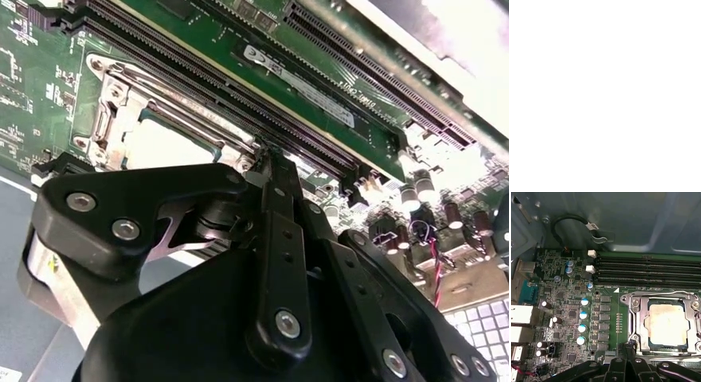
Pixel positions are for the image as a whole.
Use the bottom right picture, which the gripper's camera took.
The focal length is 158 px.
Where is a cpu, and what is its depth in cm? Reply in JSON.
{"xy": [666, 324], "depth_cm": 17.1}
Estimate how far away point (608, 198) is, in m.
0.134
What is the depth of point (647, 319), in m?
0.174
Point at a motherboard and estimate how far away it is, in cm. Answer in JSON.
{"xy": [569, 314], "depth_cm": 17.8}
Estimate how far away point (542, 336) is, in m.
0.170
